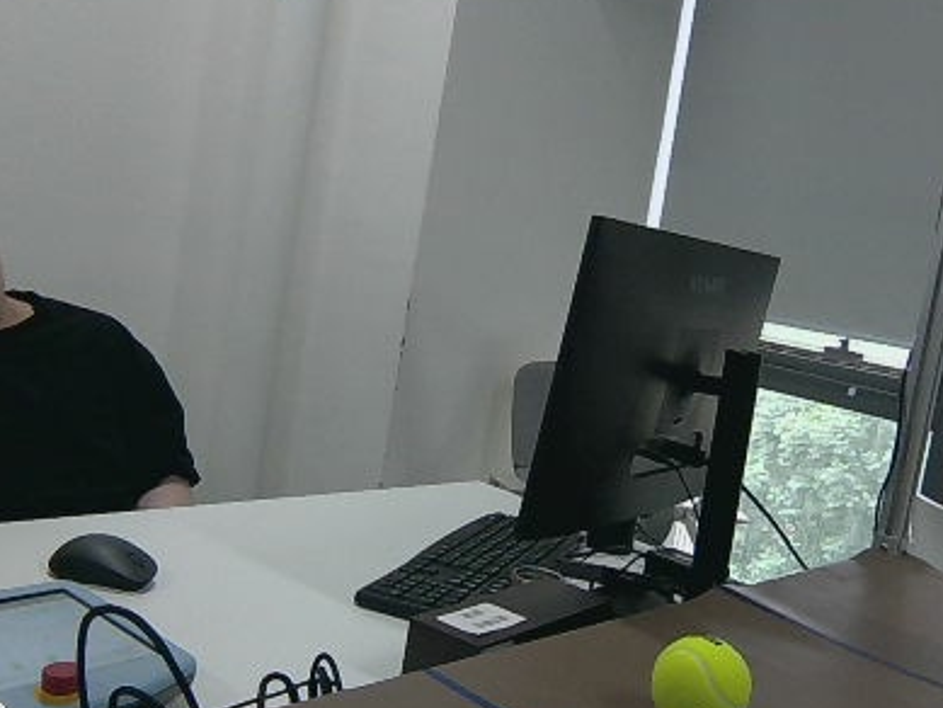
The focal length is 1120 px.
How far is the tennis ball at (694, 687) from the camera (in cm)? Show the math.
True size ≈ 6.6 cm
Opposite edges: (653, 687), (750, 687)
Size in the image = 750 - 653 = 97 px
Depth = focal length × true size / size in the image = 1120 × 6.6 / 97 = 76.2 cm
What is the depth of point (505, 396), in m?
2.737
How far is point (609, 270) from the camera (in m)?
1.073
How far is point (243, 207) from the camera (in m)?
2.648
